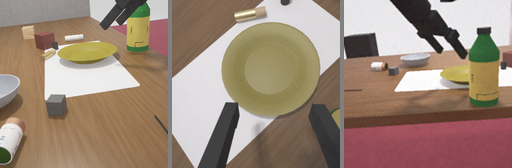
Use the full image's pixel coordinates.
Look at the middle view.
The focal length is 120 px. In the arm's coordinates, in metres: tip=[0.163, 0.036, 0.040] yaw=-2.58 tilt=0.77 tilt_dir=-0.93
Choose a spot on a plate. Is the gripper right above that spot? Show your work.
Plate: at (270, 69)
Spot straight below the gripper: (274, 109)
Offset right in the picture: about -0.007 m
Offset up in the picture: about 0.075 m
Picture right, in the arm's axes = (cos(yaw), sin(yaw)) = (cos(-2.58), sin(-2.58)) = (-0.846, -0.533)
Picture up, in the arm's axes = (-sin(yaw), cos(yaw)) = (0.533, -0.846)
Move = offset right * picture right + offset up * picture up = -0.007 * (-0.846, -0.533) + 0.075 * (0.533, -0.846) = (0.046, -0.060) m
Target = tip + move = (0.163, 0.036) + (0.046, -0.060) = (0.209, -0.024) m
Length of the move = sqrt(0.046^2 + (-0.060)^2) = 0.076 m
Lined up (within 0.02 m)? 0.076 >= 0.02, so no
